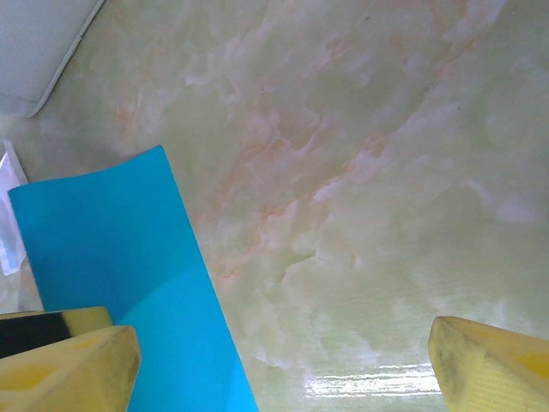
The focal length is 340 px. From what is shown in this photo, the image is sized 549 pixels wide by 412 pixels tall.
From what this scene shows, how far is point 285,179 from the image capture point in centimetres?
17.3

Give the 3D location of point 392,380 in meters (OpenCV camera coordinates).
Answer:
(0.053, 0.080, 0.152)

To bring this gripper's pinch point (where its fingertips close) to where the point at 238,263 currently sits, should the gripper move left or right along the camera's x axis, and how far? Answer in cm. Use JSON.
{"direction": "left", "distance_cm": 2.4}

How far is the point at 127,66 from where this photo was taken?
0.758ft

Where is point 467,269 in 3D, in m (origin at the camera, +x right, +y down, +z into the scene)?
(0.076, 0.025, 0.133)

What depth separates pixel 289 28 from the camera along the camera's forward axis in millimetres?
165

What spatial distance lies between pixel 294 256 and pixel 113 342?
104mm

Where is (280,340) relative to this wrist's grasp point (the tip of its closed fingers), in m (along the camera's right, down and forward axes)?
(0.000, 0.037, 0.089)

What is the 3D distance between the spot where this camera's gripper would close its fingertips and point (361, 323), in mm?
77

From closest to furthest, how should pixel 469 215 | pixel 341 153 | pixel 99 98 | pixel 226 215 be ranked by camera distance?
pixel 469 215 → pixel 341 153 → pixel 226 215 → pixel 99 98

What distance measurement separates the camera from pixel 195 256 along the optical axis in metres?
0.210

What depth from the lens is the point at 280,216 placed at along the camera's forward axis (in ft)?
0.577

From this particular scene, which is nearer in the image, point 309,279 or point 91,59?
point 309,279

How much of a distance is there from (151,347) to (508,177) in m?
0.220

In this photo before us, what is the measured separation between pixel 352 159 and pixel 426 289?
6.5cm

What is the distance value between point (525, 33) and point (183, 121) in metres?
0.172

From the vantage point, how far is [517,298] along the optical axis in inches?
4.90

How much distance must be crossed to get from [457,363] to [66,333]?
0.174 meters

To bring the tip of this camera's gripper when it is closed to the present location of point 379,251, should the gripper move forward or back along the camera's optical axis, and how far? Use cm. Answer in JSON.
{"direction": "forward", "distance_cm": 5.8}

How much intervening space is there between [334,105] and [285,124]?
0.028m

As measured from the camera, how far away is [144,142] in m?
0.228

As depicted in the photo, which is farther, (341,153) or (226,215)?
(226,215)

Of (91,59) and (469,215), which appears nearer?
(469,215)

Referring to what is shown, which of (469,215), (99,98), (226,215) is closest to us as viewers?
(469,215)

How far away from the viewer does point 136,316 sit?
222 mm

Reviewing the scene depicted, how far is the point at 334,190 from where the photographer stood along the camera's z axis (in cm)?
15.9

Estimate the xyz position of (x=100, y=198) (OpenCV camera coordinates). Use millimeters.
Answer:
(-125, -6, 237)
